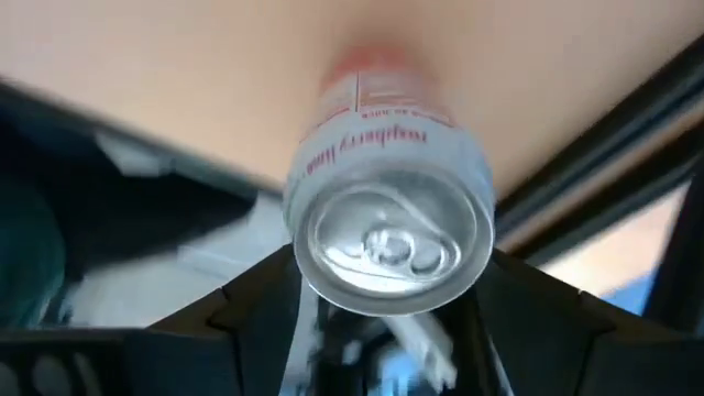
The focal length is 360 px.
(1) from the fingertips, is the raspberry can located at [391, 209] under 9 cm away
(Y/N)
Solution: Y
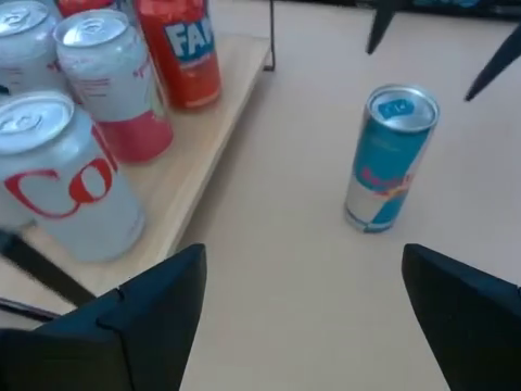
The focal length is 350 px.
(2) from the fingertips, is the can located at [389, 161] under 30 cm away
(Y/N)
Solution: Y
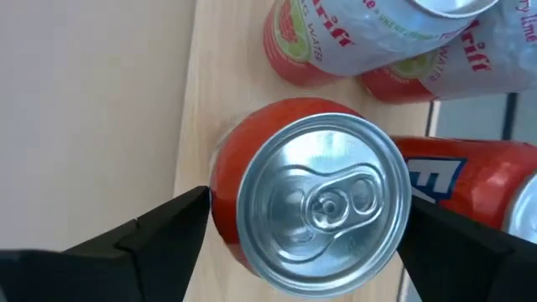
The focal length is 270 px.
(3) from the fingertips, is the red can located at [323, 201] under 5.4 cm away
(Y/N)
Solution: Y
